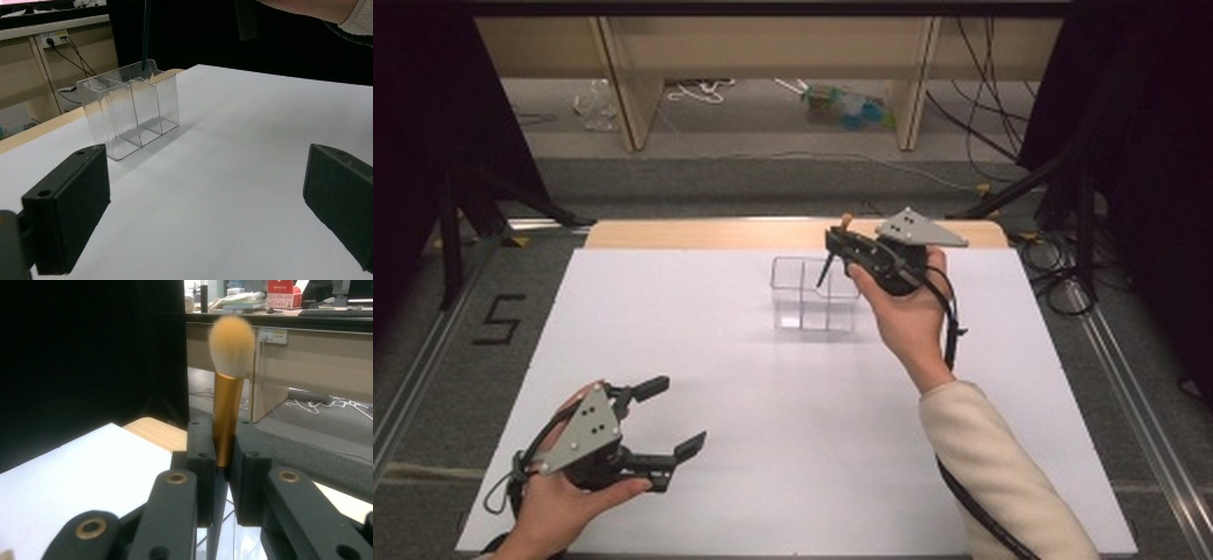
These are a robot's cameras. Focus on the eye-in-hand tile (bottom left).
1. In this picture, how far from the camera is the spot at pixel (131, 368)? Reply in plain English.
The spot at pixel (131, 368) sits about 124 cm away.
2. In this picture, how far from the camera is the makeup brush at pixel (228, 390)? Reply in plain English.
The makeup brush at pixel (228, 390) sits about 8 cm away.
3. In this picture, how far from the camera is the spot at pixel (120, 310)? Reply in plain English.
The spot at pixel (120, 310) sits about 113 cm away.
4. In this picture, how far from the camera is the spot at pixel (269, 435)? Reply in plain English.
The spot at pixel (269, 435) sits about 169 cm away.
5. In this picture, how far from the camera is the spot at pixel (299, 402)? Reply in plain English.
The spot at pixel (299, 402) sits about 210 cm away.
